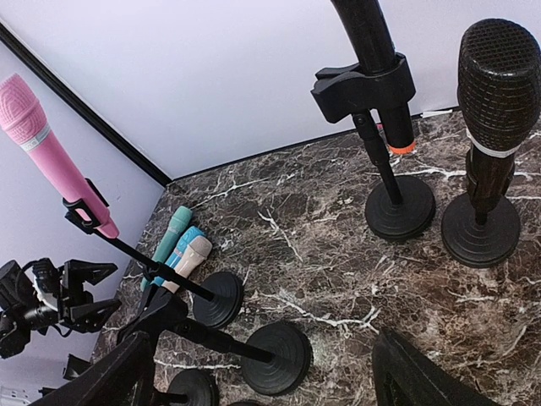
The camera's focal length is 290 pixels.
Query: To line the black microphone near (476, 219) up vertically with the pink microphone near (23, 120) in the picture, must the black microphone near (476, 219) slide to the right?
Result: no
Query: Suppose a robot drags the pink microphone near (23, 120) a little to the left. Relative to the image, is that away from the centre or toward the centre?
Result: away from the centre
